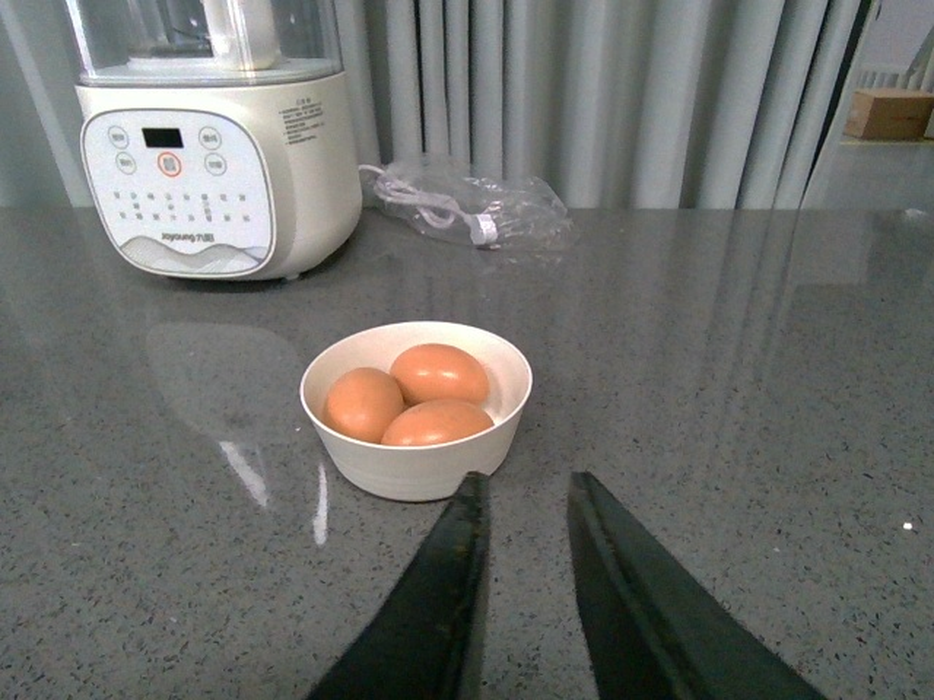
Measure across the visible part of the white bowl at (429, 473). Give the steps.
Actual size ≈ 11.4 cm
Edge pixels: (328, 453), (520, 351)
Apparent size = √((520 − 328)² + (453 − 351)²) = 217 px
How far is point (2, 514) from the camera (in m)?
0.283
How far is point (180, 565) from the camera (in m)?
0.255
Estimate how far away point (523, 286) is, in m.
0.510
